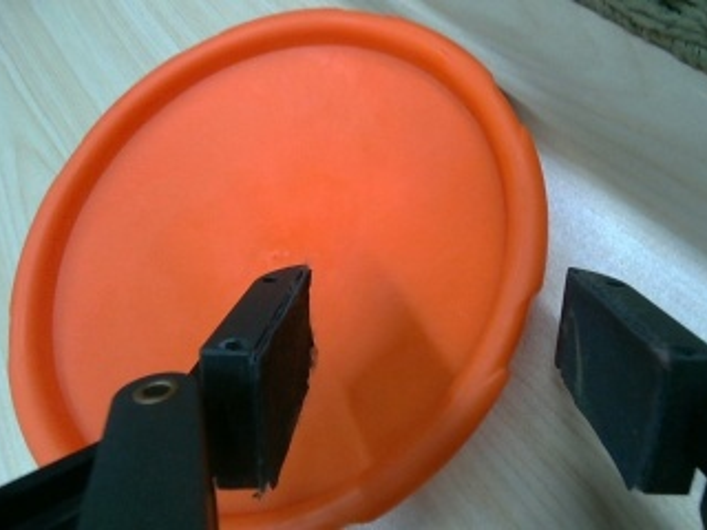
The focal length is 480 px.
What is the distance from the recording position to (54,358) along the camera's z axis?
14.5cm

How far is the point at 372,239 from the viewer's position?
0.129m

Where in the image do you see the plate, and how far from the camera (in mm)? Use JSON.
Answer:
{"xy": [286, 199], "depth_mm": 145}

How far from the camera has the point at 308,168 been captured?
14.3 centimetres

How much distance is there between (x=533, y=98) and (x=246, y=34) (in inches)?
3.51

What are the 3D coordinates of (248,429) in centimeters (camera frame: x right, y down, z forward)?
(-1.4, 2.3, 6.7)

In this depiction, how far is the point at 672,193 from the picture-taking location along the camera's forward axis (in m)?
0.111

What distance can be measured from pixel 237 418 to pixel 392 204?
0.077 m

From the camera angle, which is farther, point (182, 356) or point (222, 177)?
point (222, 177)

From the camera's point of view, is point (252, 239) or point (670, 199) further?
point (252, 239)

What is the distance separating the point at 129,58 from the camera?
210 mm

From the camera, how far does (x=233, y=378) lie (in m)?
0.066

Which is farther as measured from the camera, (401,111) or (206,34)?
(206,34)

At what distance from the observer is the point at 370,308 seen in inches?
4.88

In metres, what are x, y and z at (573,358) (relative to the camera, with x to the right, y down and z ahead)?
(0.040, 0.017, 0.084)

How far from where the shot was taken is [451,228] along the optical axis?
117 mm

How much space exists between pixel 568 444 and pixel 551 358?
19 millimetres

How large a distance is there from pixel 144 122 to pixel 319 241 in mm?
78
